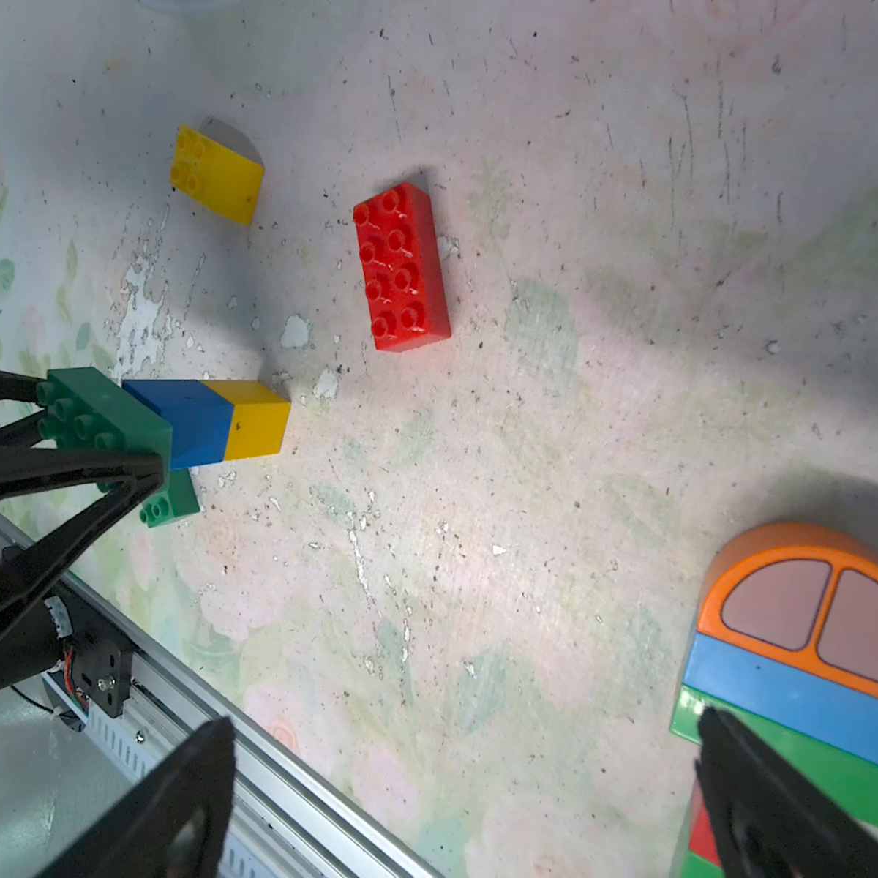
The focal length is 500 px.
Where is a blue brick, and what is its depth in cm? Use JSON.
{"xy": [186, 404], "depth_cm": 24.2}
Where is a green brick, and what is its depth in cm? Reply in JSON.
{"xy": [860, 784], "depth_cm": 15.2}
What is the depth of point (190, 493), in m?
0.342
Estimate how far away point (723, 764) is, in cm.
8.2
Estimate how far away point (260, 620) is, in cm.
32.5
